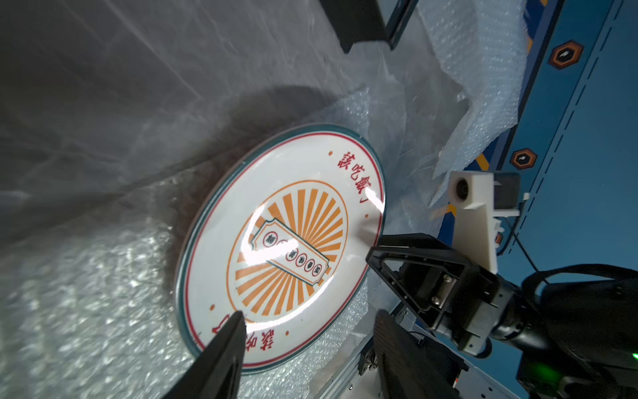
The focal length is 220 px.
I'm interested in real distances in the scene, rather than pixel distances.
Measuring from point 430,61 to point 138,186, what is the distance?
0.31 metres

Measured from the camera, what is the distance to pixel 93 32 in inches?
2.94

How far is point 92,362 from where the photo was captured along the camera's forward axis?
4.19 inches

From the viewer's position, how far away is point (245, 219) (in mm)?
131

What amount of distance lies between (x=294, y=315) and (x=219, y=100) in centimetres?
16.9

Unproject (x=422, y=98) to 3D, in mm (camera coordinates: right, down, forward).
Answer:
(136, -112, 275)

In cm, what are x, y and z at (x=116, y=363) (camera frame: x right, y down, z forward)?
(-10.0, 8.0, 11.4)

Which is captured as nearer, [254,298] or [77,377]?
[77,377]

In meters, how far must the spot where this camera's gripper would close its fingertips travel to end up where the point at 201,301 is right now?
0.07

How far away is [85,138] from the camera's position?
0.08 metres

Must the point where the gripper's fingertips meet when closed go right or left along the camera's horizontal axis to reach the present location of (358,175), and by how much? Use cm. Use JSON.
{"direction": "right", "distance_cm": 3.8}

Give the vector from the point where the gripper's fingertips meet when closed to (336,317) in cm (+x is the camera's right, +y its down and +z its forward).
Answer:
(2.5, 6.6, 13.4)

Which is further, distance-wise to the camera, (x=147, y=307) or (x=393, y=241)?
(x=393, y=241)

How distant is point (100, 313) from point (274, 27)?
156 mm

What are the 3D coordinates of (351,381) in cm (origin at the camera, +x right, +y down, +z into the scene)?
(7.7, 33.8, 43.6)

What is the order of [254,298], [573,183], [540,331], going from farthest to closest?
[573,183] → [540,331] → [254,298]

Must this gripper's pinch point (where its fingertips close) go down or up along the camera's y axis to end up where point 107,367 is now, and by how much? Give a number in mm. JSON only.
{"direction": "down", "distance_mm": 30}

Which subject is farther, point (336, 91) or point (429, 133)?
point (429, 133)

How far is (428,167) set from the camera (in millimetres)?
376

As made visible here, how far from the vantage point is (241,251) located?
13.8 centimetres

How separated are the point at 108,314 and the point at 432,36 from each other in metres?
0.32

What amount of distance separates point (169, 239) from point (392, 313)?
0.53 m

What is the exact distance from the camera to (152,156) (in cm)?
9.8

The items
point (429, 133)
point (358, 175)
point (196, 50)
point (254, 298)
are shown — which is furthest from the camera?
point (429, 133)

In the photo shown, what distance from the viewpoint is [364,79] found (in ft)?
0.61

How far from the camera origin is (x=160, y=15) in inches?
3.35

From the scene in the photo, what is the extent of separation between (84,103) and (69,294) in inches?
2.89
